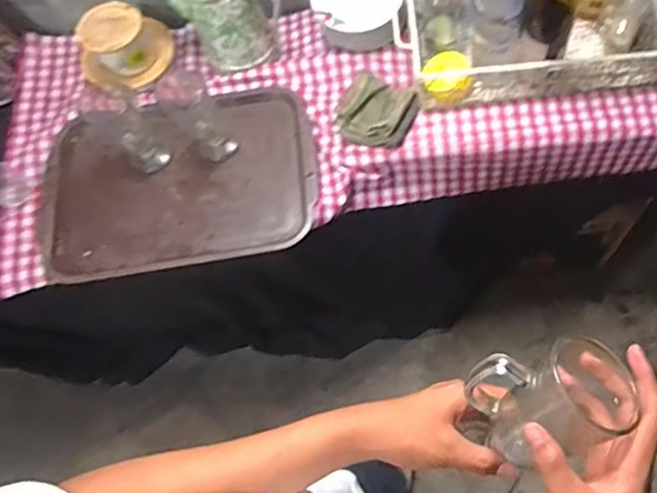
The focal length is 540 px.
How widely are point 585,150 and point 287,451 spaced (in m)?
0.68

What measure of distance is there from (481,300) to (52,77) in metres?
1.08

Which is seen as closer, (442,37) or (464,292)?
(442,37)

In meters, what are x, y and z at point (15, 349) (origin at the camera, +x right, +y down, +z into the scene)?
(-0.754, 0.254, 1.553)

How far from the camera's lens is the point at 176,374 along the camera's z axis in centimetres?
159.6

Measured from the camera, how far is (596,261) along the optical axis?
1.32 m

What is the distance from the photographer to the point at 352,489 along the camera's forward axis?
632mm

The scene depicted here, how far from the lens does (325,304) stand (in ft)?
5.38

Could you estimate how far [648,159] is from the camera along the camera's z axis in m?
0.85

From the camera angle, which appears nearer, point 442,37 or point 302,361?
point 442,37

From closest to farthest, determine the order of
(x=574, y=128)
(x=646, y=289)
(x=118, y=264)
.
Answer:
1. (x=574, y=128)
2. (x=118, y=264)
3. (x=646, y=289)

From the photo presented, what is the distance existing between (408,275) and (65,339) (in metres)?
0.90

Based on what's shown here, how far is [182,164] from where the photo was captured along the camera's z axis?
0.98 meters

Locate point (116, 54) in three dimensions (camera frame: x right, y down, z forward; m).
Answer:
(-0.331, -0.313, 0.966)

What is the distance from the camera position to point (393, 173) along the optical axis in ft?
2.99

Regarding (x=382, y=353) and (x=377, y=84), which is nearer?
(x=377, y=84)

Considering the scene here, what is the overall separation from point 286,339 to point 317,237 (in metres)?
0.31

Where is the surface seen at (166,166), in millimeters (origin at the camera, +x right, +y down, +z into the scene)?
(-261, -136, 988)

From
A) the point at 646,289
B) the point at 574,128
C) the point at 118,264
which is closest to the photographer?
the point at 574,128

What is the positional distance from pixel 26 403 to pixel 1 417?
2.30 inches

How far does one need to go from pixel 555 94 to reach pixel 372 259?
2.795ft

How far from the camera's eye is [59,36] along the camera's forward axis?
3.681 feet

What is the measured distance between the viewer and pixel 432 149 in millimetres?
861
